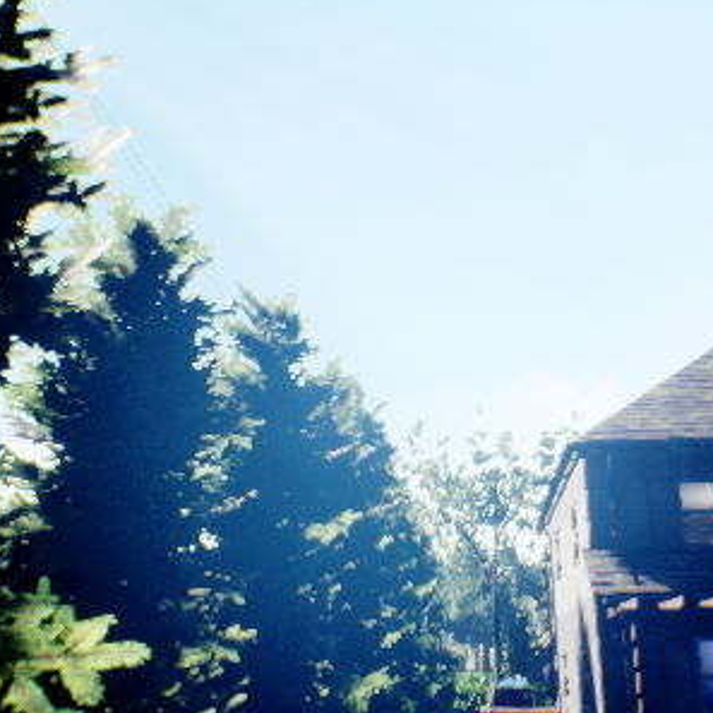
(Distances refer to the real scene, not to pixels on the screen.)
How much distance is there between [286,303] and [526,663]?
48146 mm

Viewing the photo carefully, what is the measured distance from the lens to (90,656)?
4309 mm

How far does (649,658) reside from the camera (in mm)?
15640

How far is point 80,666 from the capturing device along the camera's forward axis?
168 inches

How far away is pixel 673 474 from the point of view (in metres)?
17.0

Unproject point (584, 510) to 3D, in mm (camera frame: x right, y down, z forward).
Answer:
(5403, 3658, 17387)

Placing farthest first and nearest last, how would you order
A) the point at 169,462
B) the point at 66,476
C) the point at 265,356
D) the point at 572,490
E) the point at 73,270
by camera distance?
1. the point at 572,490
2. the point at 265,356
3. the point at 169,462
4. the point at 66,476
5. the point at 73,270

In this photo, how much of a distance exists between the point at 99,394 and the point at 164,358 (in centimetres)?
77

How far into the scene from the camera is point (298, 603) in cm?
1352

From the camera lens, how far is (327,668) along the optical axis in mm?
13492

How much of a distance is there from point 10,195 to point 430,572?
3760 centimetres

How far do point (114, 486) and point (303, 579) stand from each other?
599 cm

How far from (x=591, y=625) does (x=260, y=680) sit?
792 cm

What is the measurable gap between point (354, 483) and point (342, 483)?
36cm

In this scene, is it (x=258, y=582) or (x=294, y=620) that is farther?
(x=258, y=582)

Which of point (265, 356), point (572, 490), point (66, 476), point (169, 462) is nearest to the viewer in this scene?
point (66, 476)

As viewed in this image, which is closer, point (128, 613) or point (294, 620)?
point (128, 613)

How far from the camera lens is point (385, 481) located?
85.7ft

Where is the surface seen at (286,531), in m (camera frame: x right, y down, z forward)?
(-1.20, 3.29, 14.53)

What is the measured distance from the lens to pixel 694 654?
610 inches

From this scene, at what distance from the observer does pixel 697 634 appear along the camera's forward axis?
1562cm

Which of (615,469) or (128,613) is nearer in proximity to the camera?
(128,613)

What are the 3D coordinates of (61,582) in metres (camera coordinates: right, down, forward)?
(-2.81, 2.23, 8.00)
